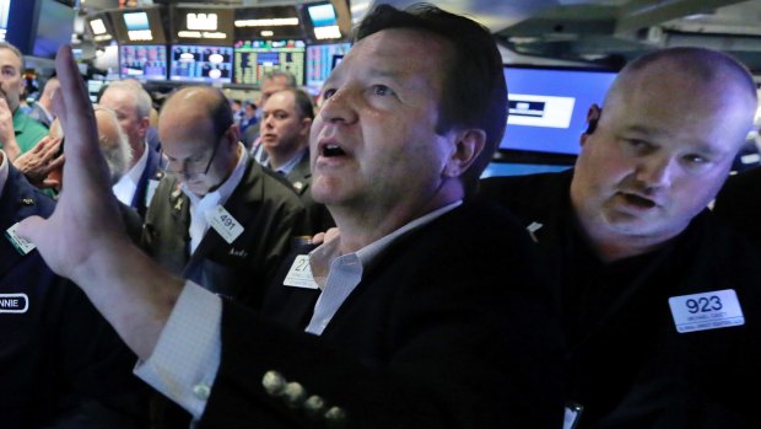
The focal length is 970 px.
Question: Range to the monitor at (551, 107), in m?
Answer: 2.81

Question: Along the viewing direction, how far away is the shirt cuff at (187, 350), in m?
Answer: 1.08

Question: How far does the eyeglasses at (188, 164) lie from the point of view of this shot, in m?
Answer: 2.31

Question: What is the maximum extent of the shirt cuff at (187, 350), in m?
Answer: 0.13

